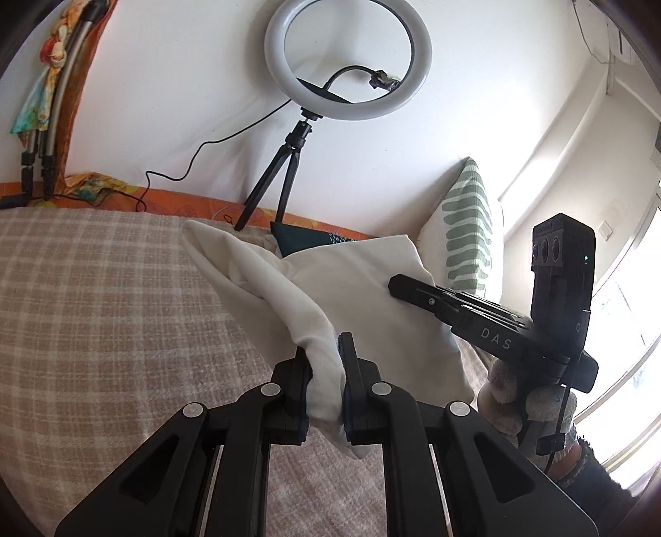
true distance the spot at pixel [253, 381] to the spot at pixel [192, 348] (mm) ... 71
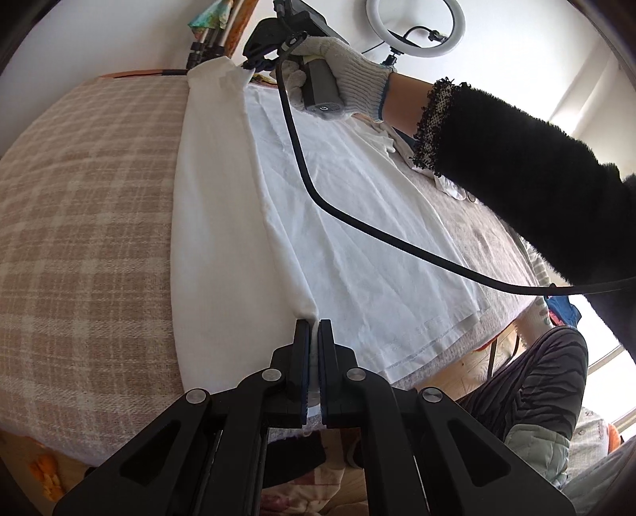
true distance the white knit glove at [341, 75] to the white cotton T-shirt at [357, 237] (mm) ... 165
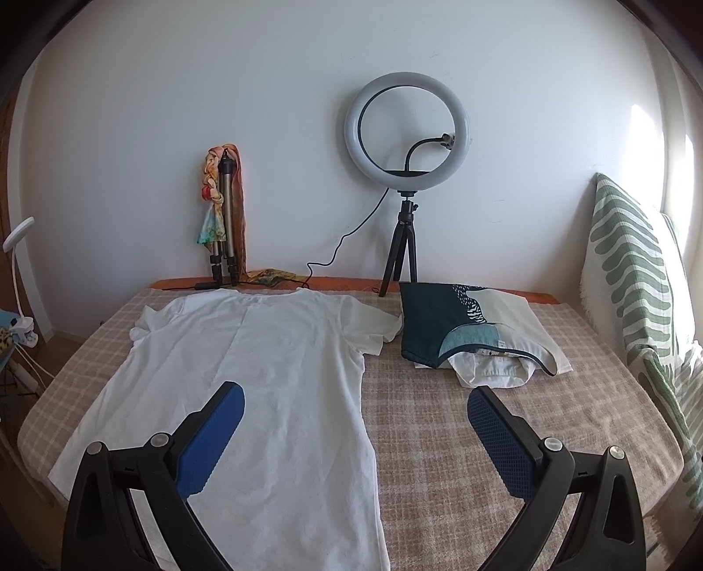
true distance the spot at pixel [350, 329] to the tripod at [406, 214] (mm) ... 262
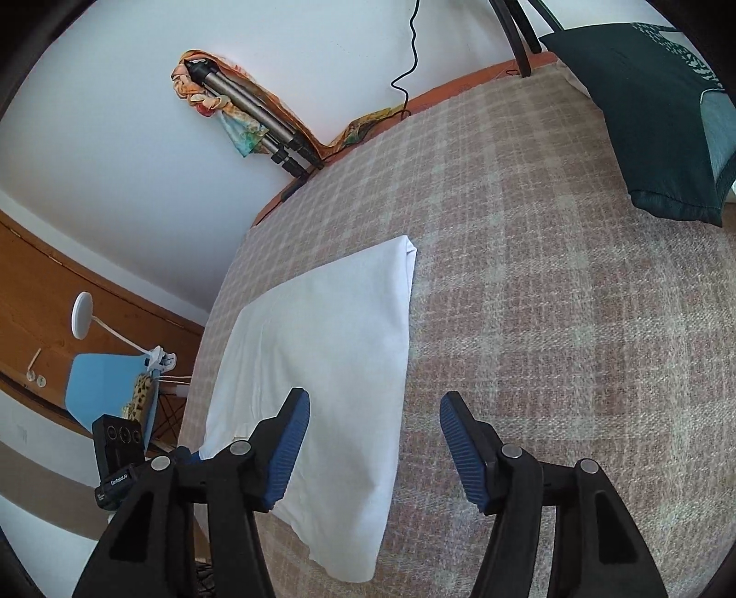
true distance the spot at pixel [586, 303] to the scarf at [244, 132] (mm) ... 498
